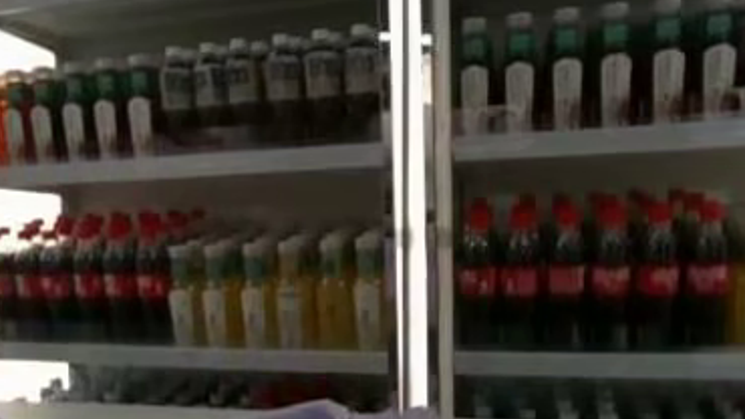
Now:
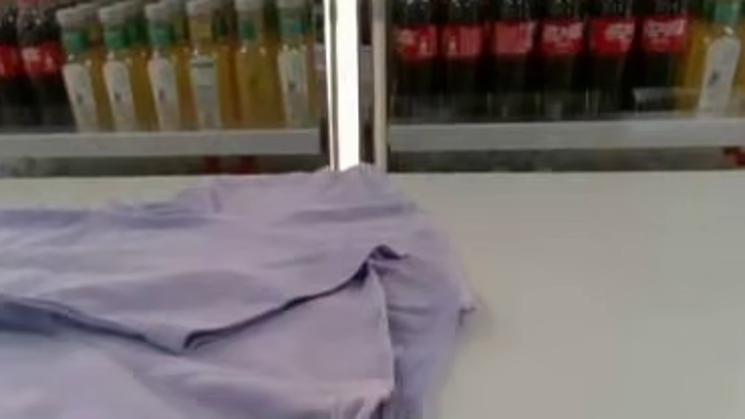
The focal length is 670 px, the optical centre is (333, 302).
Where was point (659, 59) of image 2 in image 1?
[705, 301]
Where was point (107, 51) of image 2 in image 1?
[207, 280]
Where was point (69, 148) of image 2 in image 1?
[166, 359]
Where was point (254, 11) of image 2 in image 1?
[335, 250]
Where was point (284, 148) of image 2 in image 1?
[356, 368]
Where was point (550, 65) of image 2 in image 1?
[602, 303]
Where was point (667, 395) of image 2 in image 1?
out of view
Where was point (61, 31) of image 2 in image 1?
[171, 262]
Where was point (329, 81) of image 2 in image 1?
[398, 315]
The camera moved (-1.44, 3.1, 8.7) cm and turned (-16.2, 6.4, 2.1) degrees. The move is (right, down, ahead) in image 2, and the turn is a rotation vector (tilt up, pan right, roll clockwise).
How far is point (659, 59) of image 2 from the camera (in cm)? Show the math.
In image 1: (705, 301)
Lens distortion: small
Without the rotation = (705, 301) rotated by (16.2, -6.4, -2.1) degrees = (622, 99)
Parallax in y = 99 - 59 = 40 px
Pixels from centre = 99 - 302 = -203 px
Depth = (focal length * move down - pixels from centre * move ahead) / parallax = (670 * 3.1 - (-203) * 8.7) / 40 = (2077 - (-1766.1)) / 40 = 3843.1 / 40 = 96.1 cm
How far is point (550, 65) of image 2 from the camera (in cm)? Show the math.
In image 1: (602, 303)
Lens distortion: small
Without the rotation = (602, 303) rotated by (16.2, -6.4, -2.1) degrees = (524, 103)
Parallax in y = 103 - 65 = 38 px
Pixels from centre = 103 - 302 = -199 px
Depth = (focal length * move down - pixels from centre * move ahead) / parallax = (670 * 3.1 - (-199) * 8.7) / 38 = (2077 - (-1731.3)) / 38 = 3808.3 / 38 = 100.2 cm
